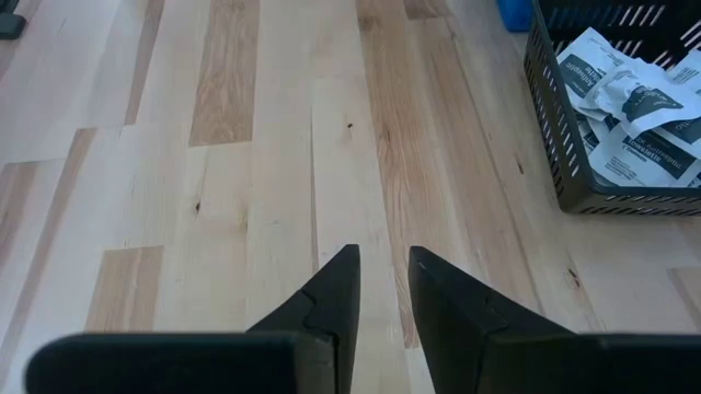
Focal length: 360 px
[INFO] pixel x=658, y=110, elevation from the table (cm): 4.2
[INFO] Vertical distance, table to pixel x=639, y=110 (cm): 3.9
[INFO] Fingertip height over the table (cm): 9.4
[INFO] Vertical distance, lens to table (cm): 20.0
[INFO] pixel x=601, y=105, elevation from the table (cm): 2.6
